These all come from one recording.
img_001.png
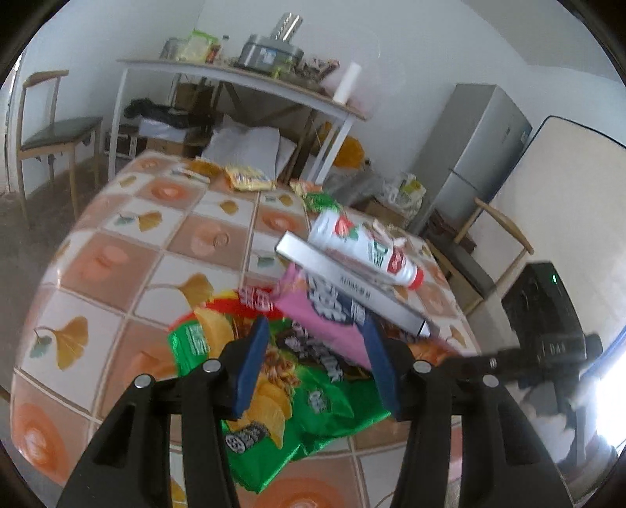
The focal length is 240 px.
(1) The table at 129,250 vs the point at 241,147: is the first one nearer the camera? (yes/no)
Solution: yes
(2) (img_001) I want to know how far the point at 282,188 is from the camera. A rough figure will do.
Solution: about 53 centimetres
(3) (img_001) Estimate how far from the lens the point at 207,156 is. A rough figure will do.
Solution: about 118 centimetres
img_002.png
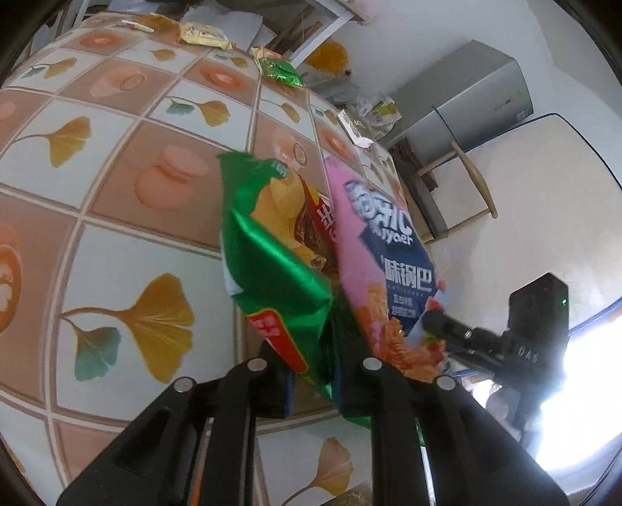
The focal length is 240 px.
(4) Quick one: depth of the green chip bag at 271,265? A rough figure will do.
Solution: about 7 centimetres
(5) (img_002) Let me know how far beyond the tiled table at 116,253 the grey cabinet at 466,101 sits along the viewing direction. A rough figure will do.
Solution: about 107 centimetres
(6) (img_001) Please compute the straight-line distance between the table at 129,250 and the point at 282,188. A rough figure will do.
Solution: about 37 centimetres
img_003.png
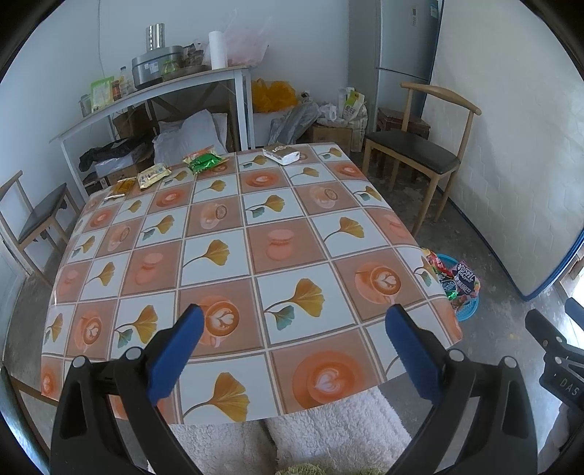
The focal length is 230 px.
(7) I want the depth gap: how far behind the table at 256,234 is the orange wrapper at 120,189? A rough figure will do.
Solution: about 11 centimetres
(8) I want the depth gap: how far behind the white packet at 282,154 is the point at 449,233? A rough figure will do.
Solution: about 54 centimetres
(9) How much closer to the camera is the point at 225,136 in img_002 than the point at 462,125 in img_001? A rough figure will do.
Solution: 125 centimetres
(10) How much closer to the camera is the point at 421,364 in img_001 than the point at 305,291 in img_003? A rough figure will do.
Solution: 19 centimetres
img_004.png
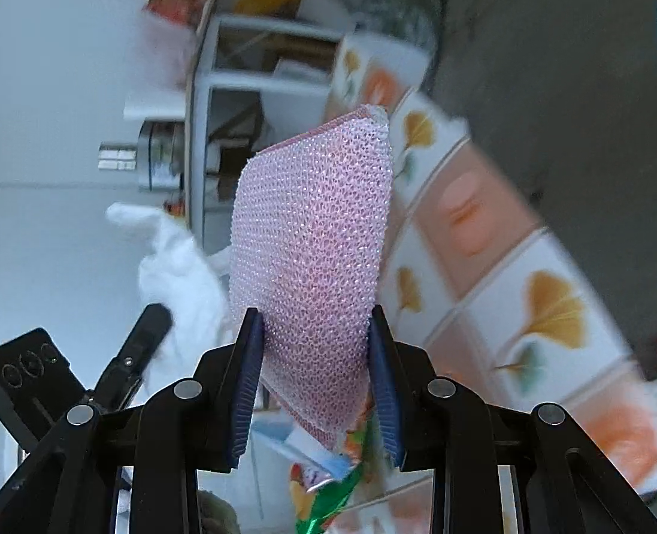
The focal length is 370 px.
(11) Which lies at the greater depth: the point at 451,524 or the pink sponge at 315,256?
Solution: the pink sponge at 315,256
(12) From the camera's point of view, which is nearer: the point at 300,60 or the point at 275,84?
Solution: the point at 275,84
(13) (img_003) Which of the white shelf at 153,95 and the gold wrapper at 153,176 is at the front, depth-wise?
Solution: the gold wrapper
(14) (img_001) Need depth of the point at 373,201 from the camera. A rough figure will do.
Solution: about 152 centimetres
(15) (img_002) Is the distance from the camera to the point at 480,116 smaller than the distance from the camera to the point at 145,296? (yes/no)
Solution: no
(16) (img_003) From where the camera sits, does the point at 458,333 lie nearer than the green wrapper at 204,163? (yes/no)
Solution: yes
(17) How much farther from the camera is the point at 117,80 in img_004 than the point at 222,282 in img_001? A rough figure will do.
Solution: 157 centimetres
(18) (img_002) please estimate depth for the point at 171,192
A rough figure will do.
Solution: about 13 centimetres
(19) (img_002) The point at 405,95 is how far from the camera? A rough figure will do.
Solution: about 154 centimetres
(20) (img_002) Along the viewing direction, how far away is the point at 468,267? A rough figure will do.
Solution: about 122 centimetres
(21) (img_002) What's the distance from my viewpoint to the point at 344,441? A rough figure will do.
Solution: about 14 centimetres
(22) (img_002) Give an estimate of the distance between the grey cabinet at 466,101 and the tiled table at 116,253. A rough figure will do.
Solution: about 199 centimetres
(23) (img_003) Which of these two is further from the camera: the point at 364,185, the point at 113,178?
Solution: the point at 113,178
